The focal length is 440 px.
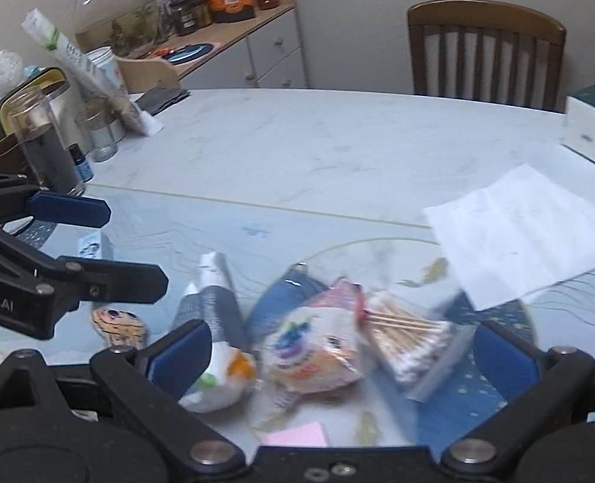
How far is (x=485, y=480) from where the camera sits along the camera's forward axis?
5.0 cm

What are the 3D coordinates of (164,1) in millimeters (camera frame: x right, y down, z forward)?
(-405, -686, 1106)

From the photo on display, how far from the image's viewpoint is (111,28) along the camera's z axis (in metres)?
0.933

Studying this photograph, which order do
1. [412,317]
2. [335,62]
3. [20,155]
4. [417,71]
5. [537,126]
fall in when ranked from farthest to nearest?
[335,62] → [417,71] → [20,155] → [537,126] → [412,317]

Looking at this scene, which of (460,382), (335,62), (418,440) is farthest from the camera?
(335,62)

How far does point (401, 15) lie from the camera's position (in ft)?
3.767

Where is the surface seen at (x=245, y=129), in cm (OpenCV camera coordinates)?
(-8.3, -17.3, 66.8)

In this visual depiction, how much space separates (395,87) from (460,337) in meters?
1.170

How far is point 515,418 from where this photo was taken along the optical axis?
62 millimetres

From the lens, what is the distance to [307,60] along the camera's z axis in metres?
1.378

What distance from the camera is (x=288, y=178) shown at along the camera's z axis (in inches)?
21.40

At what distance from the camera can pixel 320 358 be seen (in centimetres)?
28.8

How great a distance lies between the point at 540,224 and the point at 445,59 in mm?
934

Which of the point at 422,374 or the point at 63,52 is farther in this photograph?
the point at 63,52

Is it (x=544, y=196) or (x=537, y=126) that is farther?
(x=537, y=126)

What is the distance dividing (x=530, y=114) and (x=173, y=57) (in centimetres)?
79.4

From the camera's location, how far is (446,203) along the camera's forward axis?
0.454 m

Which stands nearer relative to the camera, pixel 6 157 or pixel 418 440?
pixel 418 440

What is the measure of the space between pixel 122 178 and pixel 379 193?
1.271ft

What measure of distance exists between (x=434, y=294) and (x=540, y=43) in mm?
973

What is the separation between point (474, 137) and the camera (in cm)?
54.4

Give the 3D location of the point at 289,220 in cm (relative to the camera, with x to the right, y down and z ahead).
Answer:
(-0.9, -2.3, 48.4)

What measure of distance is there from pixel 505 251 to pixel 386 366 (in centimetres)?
17.2
